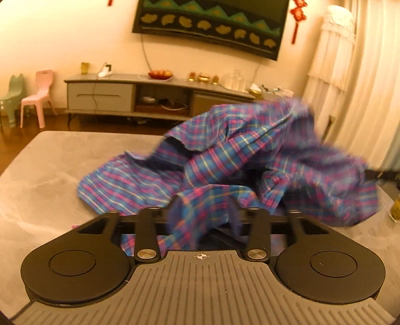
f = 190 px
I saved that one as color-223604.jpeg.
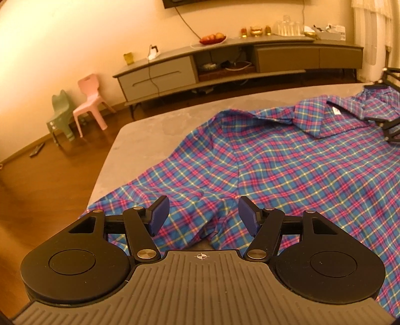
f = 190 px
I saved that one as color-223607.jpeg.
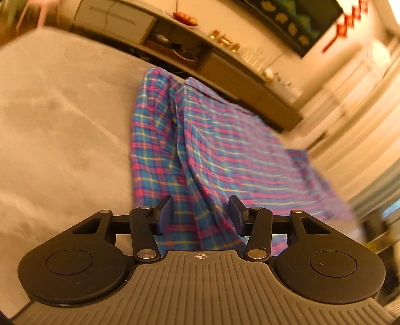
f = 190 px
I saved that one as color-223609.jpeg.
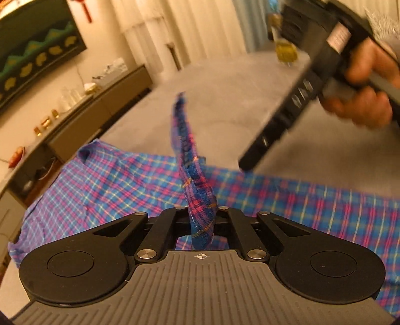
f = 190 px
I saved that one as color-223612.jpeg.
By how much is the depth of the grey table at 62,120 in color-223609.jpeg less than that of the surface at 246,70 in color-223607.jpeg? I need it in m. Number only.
1.21
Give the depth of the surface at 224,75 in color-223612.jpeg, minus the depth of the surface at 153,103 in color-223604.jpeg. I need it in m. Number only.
-1.03
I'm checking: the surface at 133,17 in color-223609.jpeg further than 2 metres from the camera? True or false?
false
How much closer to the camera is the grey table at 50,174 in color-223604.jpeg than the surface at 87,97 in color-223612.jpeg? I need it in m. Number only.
1.03
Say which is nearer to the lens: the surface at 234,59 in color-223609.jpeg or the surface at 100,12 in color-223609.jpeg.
surface at 100,12 in color-223609.jpeg
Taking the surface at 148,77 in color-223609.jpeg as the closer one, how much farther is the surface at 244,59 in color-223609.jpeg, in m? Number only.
1.25
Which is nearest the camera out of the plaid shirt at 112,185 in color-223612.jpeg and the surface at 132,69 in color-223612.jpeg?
plaid shirt at 112,185 in color-223612.jpeg
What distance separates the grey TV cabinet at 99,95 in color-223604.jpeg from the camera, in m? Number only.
1.32
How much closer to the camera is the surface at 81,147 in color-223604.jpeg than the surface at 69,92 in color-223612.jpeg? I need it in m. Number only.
0.88
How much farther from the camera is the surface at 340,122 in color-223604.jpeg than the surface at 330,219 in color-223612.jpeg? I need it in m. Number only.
1.61
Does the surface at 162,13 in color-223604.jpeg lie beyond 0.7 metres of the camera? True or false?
true
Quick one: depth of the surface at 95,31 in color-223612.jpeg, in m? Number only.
1.45
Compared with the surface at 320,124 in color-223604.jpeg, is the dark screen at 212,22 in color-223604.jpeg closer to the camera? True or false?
true
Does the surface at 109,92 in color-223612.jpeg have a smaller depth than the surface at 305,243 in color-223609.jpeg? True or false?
false
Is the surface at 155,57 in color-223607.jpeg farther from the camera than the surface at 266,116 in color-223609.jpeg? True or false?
false
